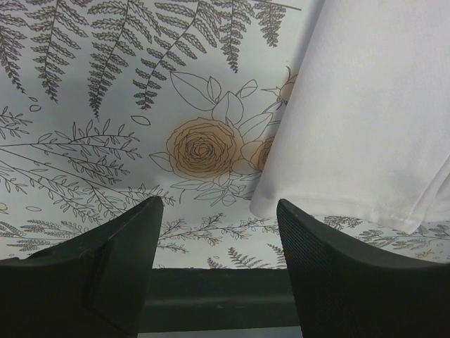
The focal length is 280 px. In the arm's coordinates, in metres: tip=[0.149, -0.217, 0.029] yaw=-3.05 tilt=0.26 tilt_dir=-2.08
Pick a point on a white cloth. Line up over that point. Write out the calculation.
White cloth: at (360, 151)
Where the gripper would land: (212, 184)
Error right in the picture ≈ 0.086 m
Error up in the picture ≈ 0.018 m
Picture right, in the arm's axes = (cos(yaw), sin(yaw)) = (cos(-3.05), sin(-3.05)) = (-0.996, -0.091)
Picture up, in the arm's axes = (-sin(yaw), cos(yaw)) = (0.091, -0.996)
Move = error right * picture right + error up * picture up = 0.086 * (-0.996, -0.091) + 0.018 * (0.091, -0.996) = (-0.084, -0.026) m
New position = tip + move = (0.149, -0.217) + (-0.084, -0.026) = (0.065, -0.243) m
Distance to move = sqrt((-0.084)^2 + (-0.026)^2) = 0.088 m
Already lined up (within 0.02 m)? 0.088 >= 0.02, so no
